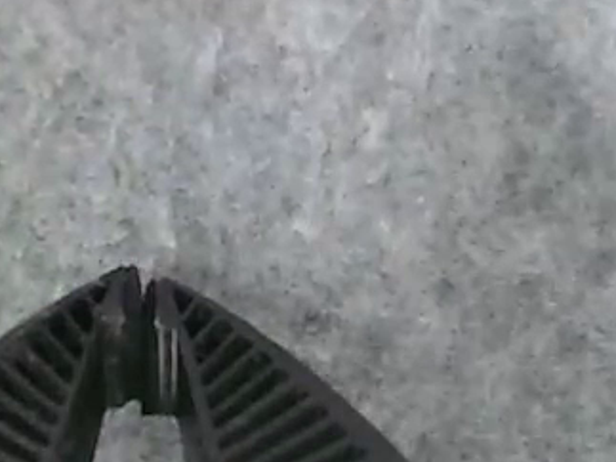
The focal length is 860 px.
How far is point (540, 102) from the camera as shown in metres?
0.157

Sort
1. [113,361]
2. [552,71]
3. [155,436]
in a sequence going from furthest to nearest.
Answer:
1. [552,71]
2. [155,436]
3. [113,361]

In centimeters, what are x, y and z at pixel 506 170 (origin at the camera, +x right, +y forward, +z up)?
(3.4, 15.5, 1.1)

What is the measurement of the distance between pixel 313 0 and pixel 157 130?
0.112ft

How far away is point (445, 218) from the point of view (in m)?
0.152

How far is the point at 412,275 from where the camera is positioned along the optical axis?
150mm

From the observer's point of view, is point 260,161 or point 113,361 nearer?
point 113,361

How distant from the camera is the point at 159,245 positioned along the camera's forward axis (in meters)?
0.137

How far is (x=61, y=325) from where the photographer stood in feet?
0.373

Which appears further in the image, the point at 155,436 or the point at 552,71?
the point at 552,71

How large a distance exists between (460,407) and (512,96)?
0.053m

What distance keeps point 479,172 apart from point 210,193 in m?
0.047

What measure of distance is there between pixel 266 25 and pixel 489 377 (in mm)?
70

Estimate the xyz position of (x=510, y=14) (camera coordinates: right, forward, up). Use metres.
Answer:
(0.035, 0.154, 0.038)

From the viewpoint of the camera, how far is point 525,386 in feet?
0.516

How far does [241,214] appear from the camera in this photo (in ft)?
0.461

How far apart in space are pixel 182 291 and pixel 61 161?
0.029 meters

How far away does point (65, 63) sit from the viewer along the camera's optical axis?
0.131 meters

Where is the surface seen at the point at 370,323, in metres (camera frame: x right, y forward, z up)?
(0.010, 0.148, -0.015)

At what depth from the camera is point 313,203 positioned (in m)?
0.144

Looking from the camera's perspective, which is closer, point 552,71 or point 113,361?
point 113,361

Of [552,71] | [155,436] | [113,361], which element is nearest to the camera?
[113,361]
